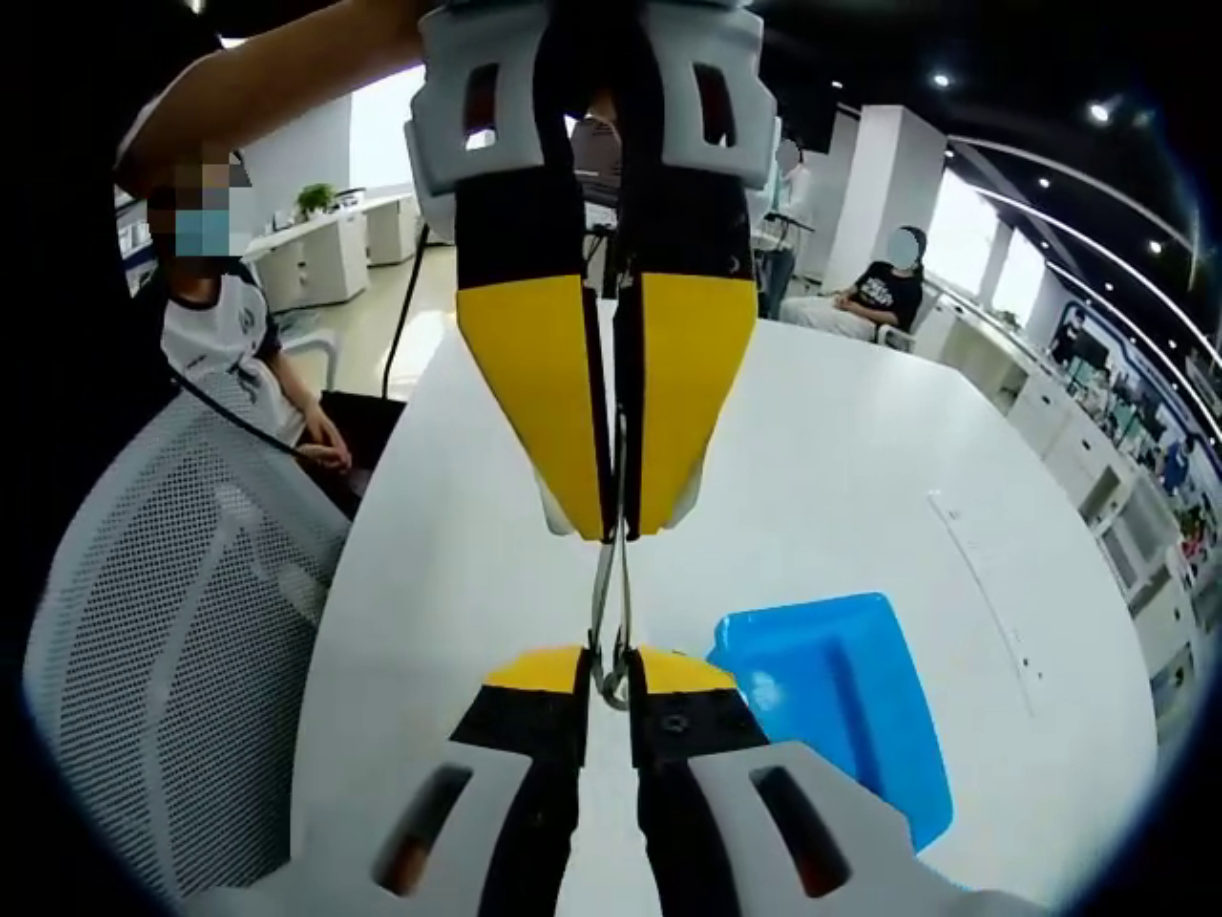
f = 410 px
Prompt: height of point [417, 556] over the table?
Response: 0.0 centimetres

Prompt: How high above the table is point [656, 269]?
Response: 21.2 centimetres

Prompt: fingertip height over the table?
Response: 9.9 centimetres

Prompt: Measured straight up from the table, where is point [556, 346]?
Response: 20.0 centimetres

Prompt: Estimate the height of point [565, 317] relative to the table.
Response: 20.4 centimetres

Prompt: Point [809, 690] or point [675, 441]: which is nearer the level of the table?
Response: point [809, 690]

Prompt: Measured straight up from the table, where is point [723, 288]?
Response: 21.1 centimetres

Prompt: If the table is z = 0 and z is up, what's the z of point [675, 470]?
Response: 18.1 centimetres

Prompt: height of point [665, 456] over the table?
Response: 18.4 centimetres

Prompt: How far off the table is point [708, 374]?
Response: 19.7 centimetres

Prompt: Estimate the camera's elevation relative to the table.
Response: 22.8 centimetres

